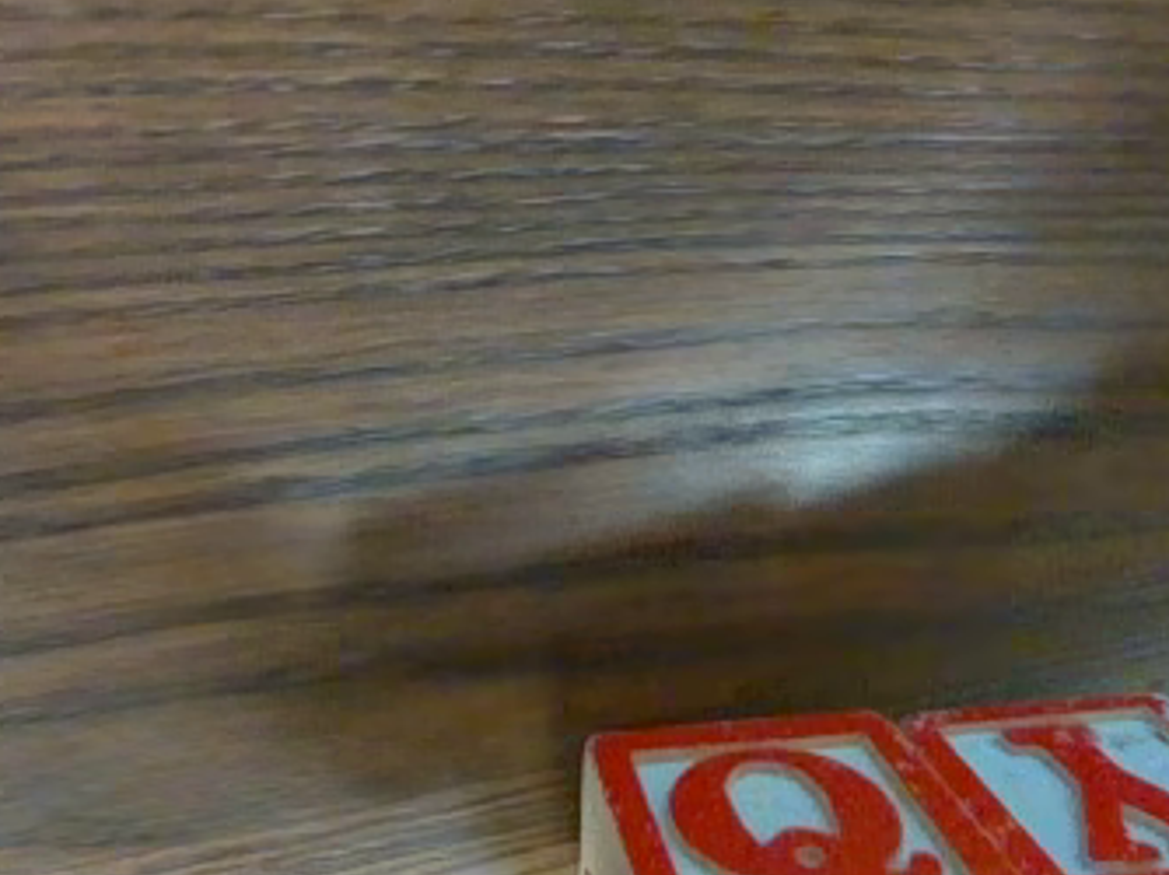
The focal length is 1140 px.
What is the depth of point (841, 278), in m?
0.096
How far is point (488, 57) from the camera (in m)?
0.078
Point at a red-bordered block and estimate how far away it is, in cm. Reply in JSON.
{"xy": [901, 866], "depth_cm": 8.7}
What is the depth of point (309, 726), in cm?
9.4
